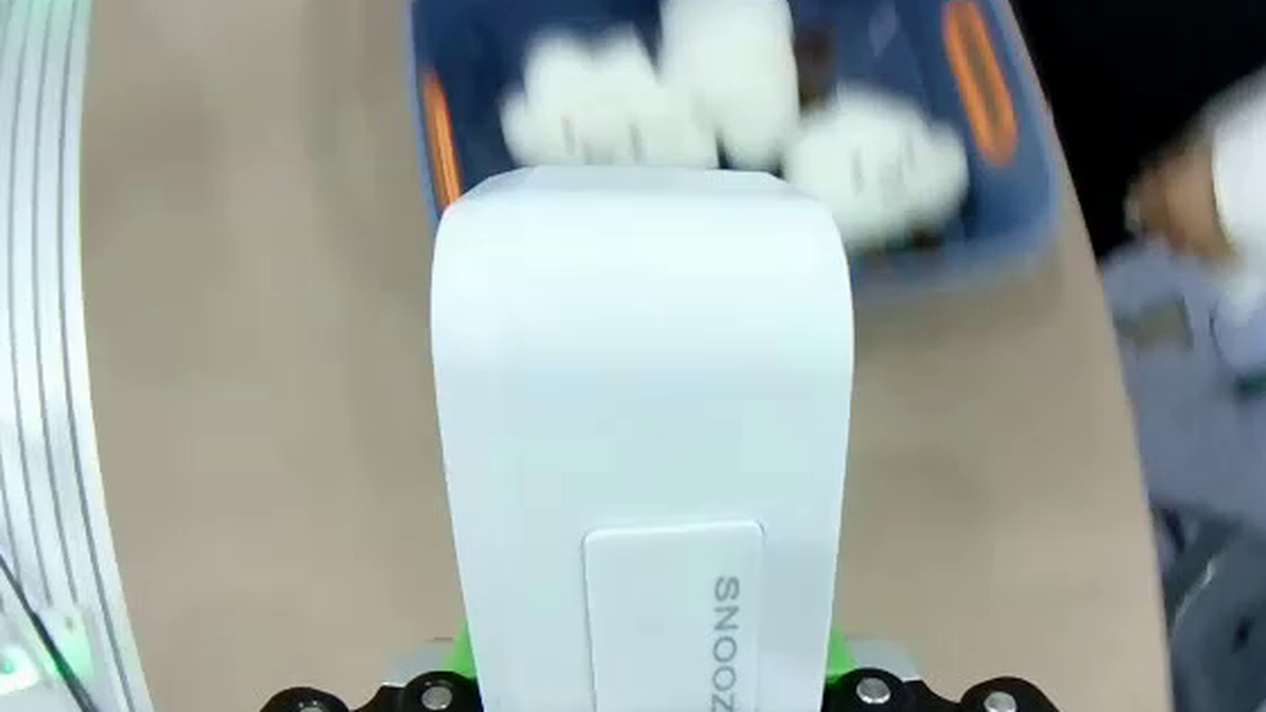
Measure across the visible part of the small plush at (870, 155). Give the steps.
Physical size: about 8.4 cm
Opposite edges: (825, 107), (937, 228)
Apparent size = sqrt((937 - 825)^2 + (228 - 107)^2) = 165 px
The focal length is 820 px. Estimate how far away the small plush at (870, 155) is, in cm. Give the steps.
Distance from the camera = focal length * physical size / apparent size = 820 * 8.4 / 165 = 41.7 cm
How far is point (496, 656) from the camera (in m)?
0.090
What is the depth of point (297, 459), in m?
0.385
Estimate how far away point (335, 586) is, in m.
0.379
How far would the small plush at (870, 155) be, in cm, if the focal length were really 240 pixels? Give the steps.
Distance from the camera = focal length * physical size / apparent size = 240 * 8.4 / 165 = 12.2 cm
